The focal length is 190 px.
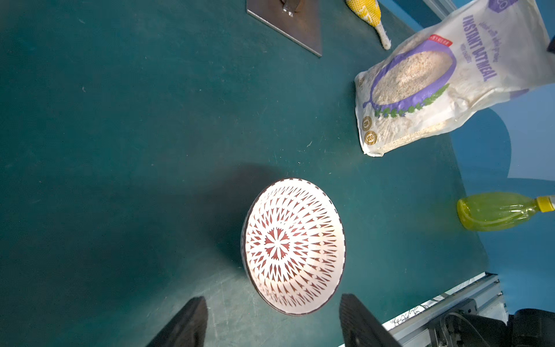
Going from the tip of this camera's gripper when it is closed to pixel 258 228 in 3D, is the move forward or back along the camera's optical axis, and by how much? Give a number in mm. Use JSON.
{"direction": "forward", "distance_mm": 106}

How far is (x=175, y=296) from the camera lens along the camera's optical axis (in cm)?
16.8

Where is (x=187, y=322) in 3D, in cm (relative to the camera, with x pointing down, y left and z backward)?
(4.8, 3.3, -7.4)

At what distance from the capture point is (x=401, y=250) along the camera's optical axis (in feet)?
1.12

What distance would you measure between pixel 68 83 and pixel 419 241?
20.99 inches

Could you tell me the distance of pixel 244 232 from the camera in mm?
155

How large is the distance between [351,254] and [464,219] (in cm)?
42.6

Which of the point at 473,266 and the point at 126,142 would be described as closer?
the point at 126,142

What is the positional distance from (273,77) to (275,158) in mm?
111

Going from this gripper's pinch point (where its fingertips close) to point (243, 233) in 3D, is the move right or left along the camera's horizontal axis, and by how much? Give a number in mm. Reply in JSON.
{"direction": "left", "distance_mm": 24}

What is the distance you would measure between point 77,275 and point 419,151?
58.4 cm

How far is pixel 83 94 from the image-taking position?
0.16 m

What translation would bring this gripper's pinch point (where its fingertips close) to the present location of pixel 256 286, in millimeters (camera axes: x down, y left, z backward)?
(19, 14, -50)

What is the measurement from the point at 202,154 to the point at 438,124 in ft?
1.06

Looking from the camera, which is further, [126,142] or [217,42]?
[217,42]

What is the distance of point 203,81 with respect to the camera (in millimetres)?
218

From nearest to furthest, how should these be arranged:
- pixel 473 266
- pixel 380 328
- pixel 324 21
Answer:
pixel 380 328, pixel 324 21, pixel 473 266

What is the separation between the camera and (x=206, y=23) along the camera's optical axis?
0.23 meters

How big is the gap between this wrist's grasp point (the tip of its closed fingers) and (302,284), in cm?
11.5

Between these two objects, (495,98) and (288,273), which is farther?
(495,98)

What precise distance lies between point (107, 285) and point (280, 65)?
0.30 m

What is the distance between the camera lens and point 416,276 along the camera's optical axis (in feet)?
1.15

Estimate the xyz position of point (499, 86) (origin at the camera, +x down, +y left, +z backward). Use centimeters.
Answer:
(-11.1, -26.5, -22.9)

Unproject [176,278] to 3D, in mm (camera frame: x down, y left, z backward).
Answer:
(75, 86, -171)

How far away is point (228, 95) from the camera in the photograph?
0.23m

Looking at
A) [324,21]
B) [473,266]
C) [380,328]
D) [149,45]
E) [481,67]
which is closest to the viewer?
[380,328]

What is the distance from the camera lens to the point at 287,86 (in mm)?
280
